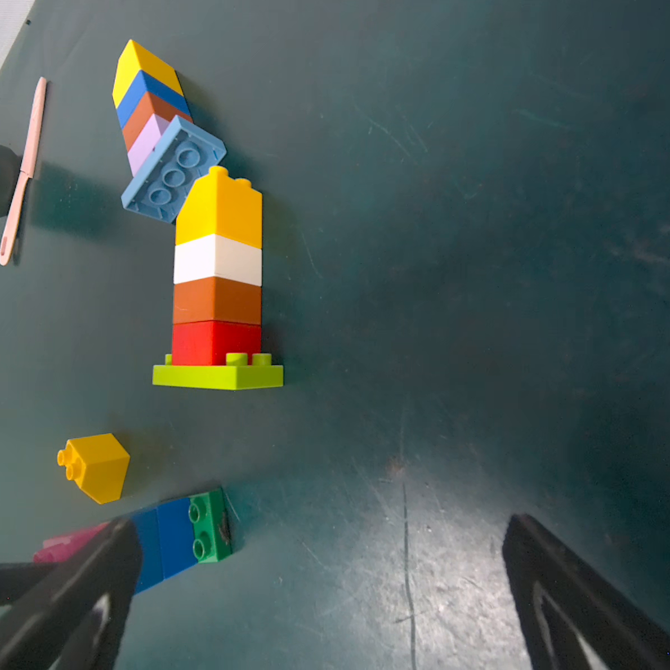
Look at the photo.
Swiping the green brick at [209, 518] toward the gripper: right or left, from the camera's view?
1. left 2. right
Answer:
2
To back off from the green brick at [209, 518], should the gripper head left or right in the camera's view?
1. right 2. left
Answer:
1
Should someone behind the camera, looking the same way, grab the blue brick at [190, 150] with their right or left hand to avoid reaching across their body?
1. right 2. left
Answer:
2
